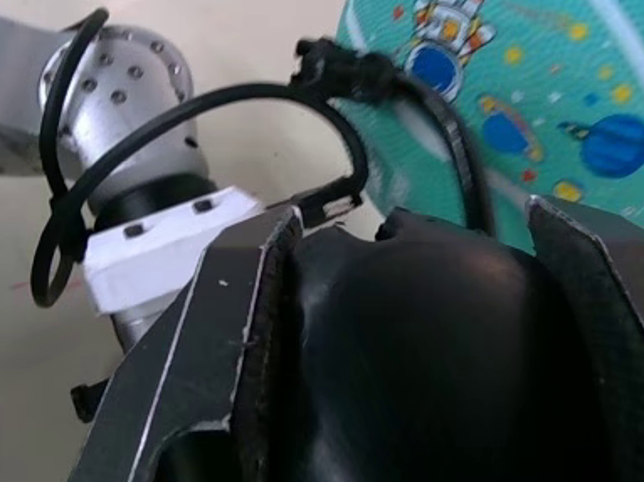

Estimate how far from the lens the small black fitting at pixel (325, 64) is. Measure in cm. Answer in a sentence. The range from the camera to the small black fitting at pixel (325, 64) is 19.6 cm.
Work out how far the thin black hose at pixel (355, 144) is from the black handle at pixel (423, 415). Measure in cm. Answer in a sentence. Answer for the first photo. A straight line from the thin black hose at pixel (355, 144) to the black handle at pixel (423, 415) would be 14.2 cm long.
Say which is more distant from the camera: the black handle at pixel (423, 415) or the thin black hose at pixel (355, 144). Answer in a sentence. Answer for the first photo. Of the black handle at pixel (423, 415) and the thin black hose at pixel (355, 144), the camera is farther from the thin black hose.
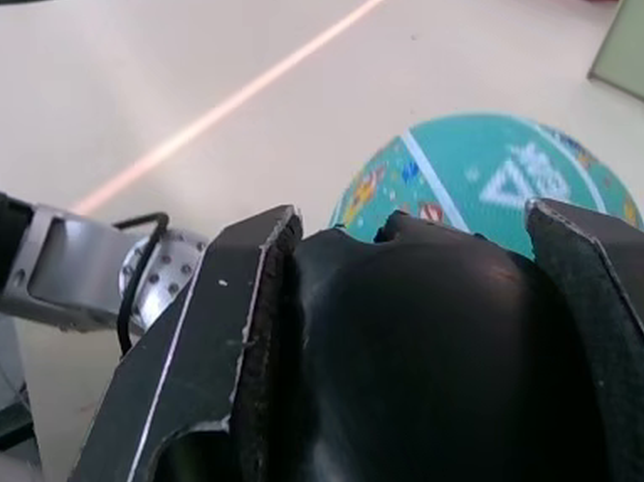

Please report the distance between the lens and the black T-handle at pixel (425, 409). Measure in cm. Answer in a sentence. The black T-handle at pixel (425, 409) sits 6.7 cm from the camera.
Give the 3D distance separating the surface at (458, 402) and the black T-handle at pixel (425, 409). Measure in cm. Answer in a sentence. Measured in 3D, the distance from the surface at (458, 402) to the black T-handle at pixel (425, 409) is 0.3 cm.
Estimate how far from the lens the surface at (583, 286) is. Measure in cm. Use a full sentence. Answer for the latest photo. The distance from the camera to the surface at (583, 286) comes out to 7.4 cm.
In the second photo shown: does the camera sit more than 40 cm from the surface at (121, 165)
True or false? True.
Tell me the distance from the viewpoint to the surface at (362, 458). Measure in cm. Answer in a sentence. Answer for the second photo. Measured from the camera, the surface at (362, 458) is 6.6 cm away.
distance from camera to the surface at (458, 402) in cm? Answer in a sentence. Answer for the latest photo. The picture puts the surface at (458, 402) at a depth of 6.8 cm.
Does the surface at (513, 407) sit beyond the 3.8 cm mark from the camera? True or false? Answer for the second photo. True.
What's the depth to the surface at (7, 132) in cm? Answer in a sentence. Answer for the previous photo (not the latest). The distance between the lens and the surface at (7, 132) is 25.0 cm.
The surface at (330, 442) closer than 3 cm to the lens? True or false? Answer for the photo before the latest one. False.
